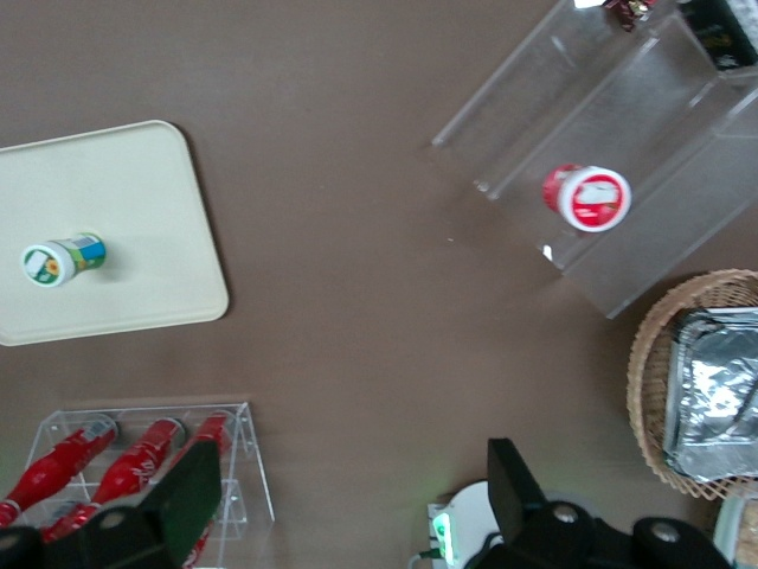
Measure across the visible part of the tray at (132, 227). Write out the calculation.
Real size ≈ 27.5 cm
Edges: (91, 132), (116, 332)
Size in the image = √((116 - 91)² + (332 - 132)²) = 202 px
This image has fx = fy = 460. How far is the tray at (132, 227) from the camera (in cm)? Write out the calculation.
Distance from the camera = focal length × real size / size in the image = 460 × 27.5 / 202 = 62.6 cm
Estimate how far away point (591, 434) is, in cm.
65.0
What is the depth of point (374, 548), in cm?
74.5
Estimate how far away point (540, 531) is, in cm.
8.9
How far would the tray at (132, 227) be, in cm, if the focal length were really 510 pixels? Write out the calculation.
Distance from the camera = focal length × real size / size in the image = 510 × 27.5 / 202 = 69.4 cm
